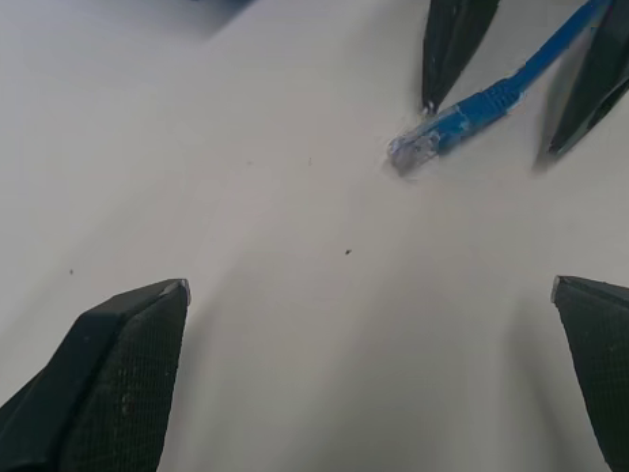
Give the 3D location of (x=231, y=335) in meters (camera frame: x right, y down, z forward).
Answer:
(-0.019, 0.023, 0.125)

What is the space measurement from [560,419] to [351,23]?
0.450 feet

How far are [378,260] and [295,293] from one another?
0.022m

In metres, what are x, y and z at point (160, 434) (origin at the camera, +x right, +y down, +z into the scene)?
(-0.025, 0.032, 0.087)

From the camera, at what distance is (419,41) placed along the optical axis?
17.3 centimetres

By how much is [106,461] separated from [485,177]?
0.114m

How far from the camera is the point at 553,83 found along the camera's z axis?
0.158m

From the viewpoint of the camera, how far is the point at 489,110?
150 mm

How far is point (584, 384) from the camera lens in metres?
0.088

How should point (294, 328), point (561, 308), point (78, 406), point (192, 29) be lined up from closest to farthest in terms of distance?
point (78, 406) < point (561, 308) < point (294, 328) < point (192, 29)

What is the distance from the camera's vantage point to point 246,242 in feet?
0.455

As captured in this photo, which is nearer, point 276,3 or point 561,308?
point 561,308

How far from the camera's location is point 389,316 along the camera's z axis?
0.410ft

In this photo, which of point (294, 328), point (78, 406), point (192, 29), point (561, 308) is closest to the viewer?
point (78, 406)

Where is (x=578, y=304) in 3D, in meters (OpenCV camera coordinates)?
(0.046, 0.012, 0.091)

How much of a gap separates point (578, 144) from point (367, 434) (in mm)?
97

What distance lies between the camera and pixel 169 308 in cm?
9.5

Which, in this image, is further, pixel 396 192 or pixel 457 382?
pixel 396 192

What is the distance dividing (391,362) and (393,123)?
0.234ft

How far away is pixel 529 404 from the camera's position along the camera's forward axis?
0.364 feet

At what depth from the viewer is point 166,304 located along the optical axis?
0.307 ft

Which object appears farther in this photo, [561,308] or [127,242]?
[127,242]

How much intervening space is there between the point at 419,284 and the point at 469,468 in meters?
0.042
